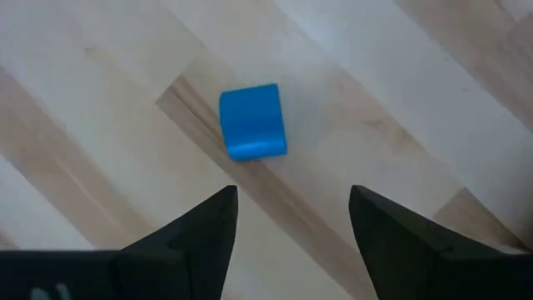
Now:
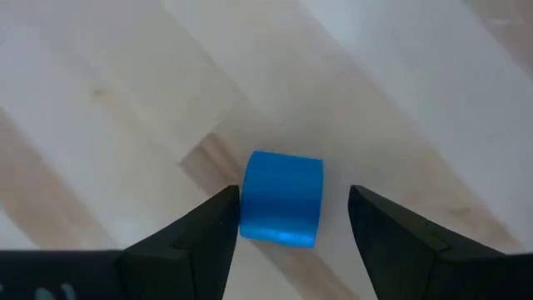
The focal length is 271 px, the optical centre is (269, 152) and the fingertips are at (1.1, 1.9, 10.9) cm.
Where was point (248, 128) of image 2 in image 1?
[209, 70]
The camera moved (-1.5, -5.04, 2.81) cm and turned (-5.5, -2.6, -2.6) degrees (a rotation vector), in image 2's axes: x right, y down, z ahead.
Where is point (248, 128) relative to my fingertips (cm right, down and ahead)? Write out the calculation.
Match in image 1: (209, 70)
Lens distortion: small
With the camera's turn undone = (209, 70) rotated by (5.5, 2.6, 2.6) degrees = (224, 39)
Parallax in y = 39 - 128 = -89 px
Pixels from centre = 39 - 152 = -113 px
Depth = (focal length · move down - pixels from centre · move ahead) / parallax = (271 · (-5.04) - (-113) · 2.81) / (-89) = (-1365.84 - (-317.53)) / (-89) = -1048.31 / (-89) = 11.8 cm
Right of the camera = (x - centre x) · depth / focal length = (248 - 269) · 11.8 / 271 = -0.9 cm
Down from the camera = (y - centre y) · depth / focal length = (128 - 152) · 11.8 / 271 = -1.0 cm
From the fingertips = (right, down, depth) - fingertips = (-0.9, -1.0, 11.8) - (1.1, 1.9, 10.9) = (-2.0, -2.9, 0.9) cm
If I closed now, would that point be between the fingertips? no
